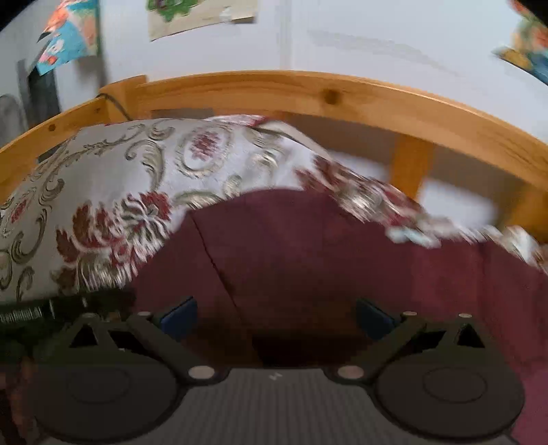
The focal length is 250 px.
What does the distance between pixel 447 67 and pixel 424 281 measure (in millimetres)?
284

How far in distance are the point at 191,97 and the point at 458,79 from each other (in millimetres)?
404

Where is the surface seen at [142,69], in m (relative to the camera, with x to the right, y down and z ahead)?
(-0.308, -0.388, 0.428)

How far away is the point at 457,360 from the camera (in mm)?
48

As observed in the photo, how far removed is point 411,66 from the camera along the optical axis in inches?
9.82

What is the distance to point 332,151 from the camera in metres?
0.340

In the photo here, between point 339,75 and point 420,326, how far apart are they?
294 mm

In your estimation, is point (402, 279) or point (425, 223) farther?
point (425, 223)

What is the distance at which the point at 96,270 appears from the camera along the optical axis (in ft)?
0.743

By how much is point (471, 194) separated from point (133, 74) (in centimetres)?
72.8

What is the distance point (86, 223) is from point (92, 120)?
1.011ft

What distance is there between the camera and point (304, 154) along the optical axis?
30.9 centimetres

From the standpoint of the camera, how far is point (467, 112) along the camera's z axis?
0.201m

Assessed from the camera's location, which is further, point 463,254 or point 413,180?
point 413,180

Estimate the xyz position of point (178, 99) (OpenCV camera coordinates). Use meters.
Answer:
(-0.168, -0.238, 0.364)

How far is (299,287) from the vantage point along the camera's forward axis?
0.228 m

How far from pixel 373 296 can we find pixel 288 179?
171mm

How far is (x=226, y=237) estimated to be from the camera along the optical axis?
265 mm

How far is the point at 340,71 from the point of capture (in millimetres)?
300

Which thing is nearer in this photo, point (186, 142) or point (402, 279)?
point (402, 279)

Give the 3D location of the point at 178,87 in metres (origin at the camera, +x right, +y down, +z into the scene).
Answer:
(-0.165, -0.255, 0.350)
